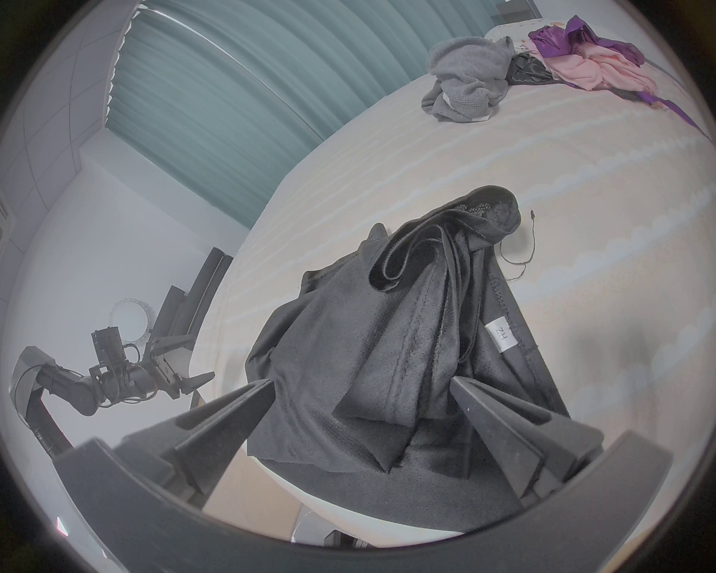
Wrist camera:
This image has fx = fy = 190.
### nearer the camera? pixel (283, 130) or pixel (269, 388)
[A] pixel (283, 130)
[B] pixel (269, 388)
B

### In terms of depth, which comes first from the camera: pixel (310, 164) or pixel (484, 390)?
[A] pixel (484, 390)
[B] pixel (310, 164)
A

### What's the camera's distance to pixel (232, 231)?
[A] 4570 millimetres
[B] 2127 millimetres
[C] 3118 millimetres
B

